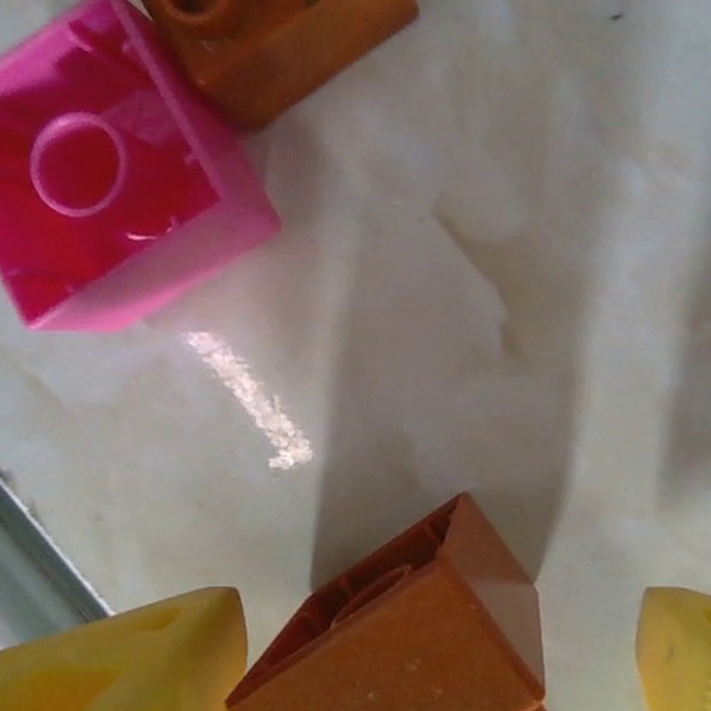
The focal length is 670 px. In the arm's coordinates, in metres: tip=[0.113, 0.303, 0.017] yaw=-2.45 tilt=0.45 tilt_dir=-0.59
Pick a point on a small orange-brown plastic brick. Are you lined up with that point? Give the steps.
Small orange-brown plastic brick: at (396, 677)
Going straight down, the gripper lands at: (443, 622)
Error right in the image ≈ -0.002 m
Error up in the image ≈ 0.002 m
Image right, in the arm's axes = (cos(yaw), sin(yaw)) = (cos(-2.45), sin(-2.45)) = (-0.770, -0.638)
Image up, in the arm's axes = (-sin(yaw), cos(yaw)) = (0.638, -0.770)
Move = error right × image right + error up × image up = -0.002 × (-0.770, -0.638) + 0.002 × (0.638, -0.770) = (0.003, 0.000) m
Target = tip + move = (0.113, 0.303) + (0.003, 0.000) = (0.116, 0.303) m
Distance to move = √(0.003² + 0.000²) = 0.003 m
Lined up (within 0.02 m)? 0.003 < 0.02, so yes
